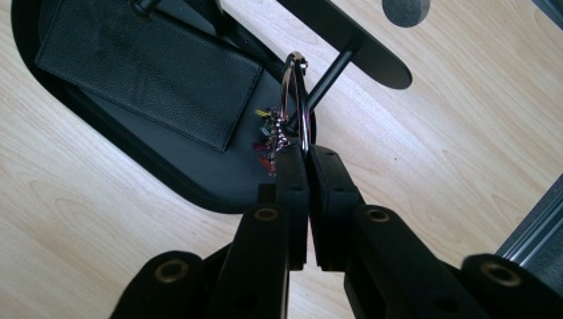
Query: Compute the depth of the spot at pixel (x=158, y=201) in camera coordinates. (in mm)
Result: 292 millimeters.
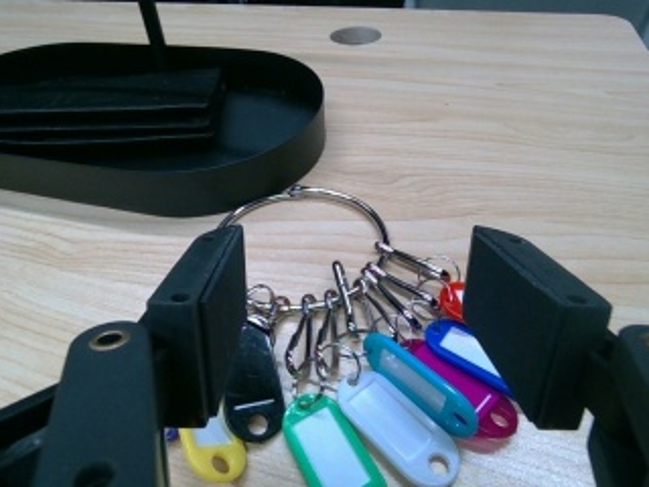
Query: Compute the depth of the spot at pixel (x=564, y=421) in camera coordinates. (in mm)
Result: 77 millimeters.
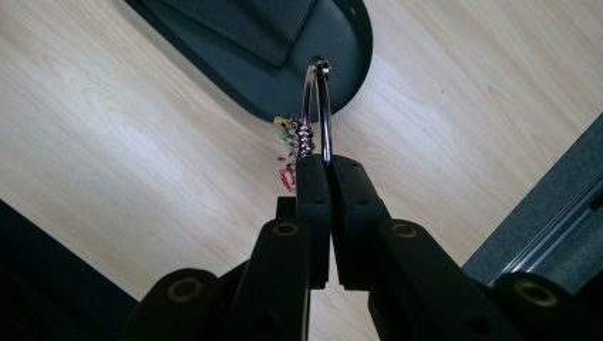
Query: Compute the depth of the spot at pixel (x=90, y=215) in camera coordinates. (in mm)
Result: 318 millimeters.
